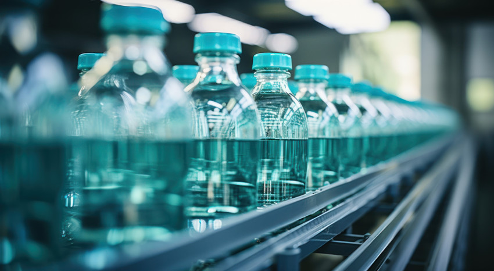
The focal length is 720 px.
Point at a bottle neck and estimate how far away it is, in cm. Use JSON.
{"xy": [218, 68], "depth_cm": 55.0}
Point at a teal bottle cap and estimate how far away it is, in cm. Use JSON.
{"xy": [132, 20], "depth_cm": 42.1}
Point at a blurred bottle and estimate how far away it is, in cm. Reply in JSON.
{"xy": [133, 133], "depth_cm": 44.3}
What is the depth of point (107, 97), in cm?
45.2
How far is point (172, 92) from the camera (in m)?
0.451
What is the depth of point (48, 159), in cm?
40.9
